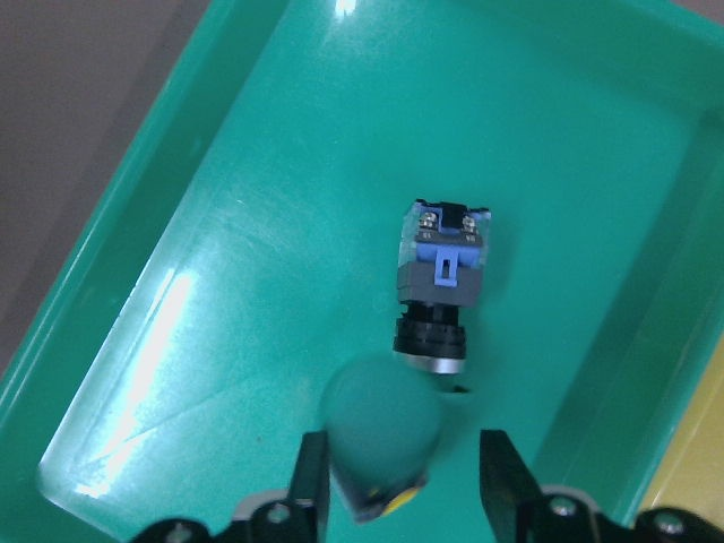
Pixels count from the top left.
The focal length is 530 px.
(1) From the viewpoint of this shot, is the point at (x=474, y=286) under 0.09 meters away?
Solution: no
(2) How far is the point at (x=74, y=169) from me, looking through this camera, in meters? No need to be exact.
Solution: The point at (x=74, y=169) appears at a camera distance of 0.24 meters.
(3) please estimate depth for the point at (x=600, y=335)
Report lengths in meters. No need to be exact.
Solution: Looking through the camera, the point at (x=600, y=335) is about 0.23 meters away.
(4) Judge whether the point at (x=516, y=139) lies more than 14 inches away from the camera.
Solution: no
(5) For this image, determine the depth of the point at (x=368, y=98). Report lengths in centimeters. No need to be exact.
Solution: In this image, the depth of the point at (x=368, y=98) is roughly 24 centimeters.
